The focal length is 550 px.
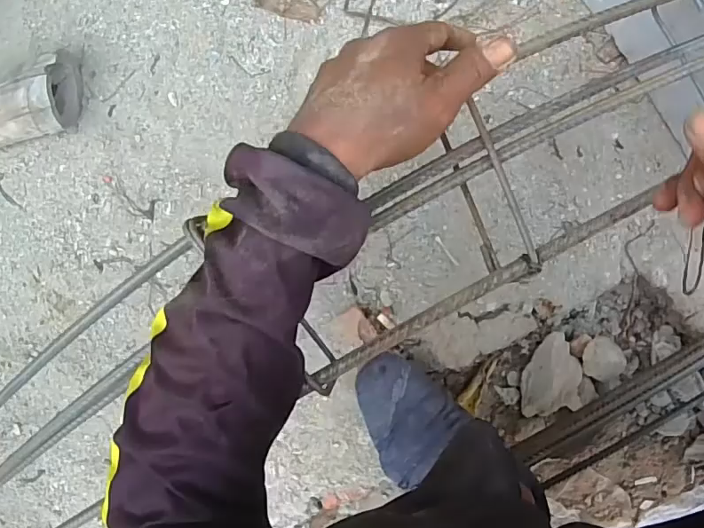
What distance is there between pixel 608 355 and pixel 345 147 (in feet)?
1.562

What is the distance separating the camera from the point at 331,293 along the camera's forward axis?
22.03 inches

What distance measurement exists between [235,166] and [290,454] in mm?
402

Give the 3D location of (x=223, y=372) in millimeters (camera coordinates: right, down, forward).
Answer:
(-63, 50, 254)

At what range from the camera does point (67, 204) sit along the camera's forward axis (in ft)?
1.793

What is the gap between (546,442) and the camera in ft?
1.788

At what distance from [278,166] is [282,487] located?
44.6 centimetres

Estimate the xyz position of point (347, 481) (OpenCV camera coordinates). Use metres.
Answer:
(-0.011, 0.239, 0.575)

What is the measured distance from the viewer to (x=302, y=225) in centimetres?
24.3

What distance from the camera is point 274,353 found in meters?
0.270

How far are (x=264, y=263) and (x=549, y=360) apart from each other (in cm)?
45.1

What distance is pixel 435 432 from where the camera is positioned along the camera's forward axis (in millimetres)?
533

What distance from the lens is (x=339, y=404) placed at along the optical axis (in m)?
0.561

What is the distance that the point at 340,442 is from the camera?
1.860 feet

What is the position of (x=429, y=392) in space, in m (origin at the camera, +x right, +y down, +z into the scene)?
(0.077, 0.130, 0.541)

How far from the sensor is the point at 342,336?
0.554 metres
